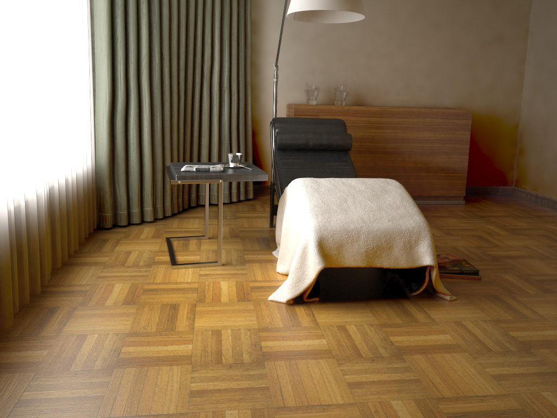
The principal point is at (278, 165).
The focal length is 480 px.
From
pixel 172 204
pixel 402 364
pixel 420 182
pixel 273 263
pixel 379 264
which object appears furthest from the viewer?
pixel 420 182

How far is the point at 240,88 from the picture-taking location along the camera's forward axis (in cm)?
425

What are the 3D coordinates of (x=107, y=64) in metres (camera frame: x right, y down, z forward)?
(-1.13, -0.67, 3.18)

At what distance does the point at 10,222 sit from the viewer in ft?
6.28

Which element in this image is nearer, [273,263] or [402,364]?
[402,364]

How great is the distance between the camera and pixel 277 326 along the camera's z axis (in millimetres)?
2006

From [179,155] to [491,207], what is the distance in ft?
9.51

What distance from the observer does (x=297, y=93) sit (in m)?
4.64

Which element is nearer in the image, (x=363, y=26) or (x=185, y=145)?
(x=185, y=145)

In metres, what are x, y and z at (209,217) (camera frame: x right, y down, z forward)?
(-0.54, 0.41, 3.77)

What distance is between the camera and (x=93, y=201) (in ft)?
10.5

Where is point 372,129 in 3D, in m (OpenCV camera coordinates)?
(0.85, -0.32, 4.33)

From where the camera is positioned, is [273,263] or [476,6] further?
[476,6]

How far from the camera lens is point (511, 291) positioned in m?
2.46

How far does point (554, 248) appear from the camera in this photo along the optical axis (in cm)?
323

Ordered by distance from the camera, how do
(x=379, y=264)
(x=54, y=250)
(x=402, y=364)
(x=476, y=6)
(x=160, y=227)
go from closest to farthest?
1. (x=402, y=364)
2. (x=379, y=264)
3. (x=54, y=250)
4. (x=160, y=227)
5. (x=476, y=6)

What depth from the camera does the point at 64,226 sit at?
256cm

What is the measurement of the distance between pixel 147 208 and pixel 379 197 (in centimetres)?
182

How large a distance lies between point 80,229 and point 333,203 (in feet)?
5.14

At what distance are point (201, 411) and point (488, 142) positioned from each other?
14.3ft

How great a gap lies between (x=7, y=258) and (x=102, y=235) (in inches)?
55.6

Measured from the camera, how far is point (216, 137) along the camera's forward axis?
4.10 meters

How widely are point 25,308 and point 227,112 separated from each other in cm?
240
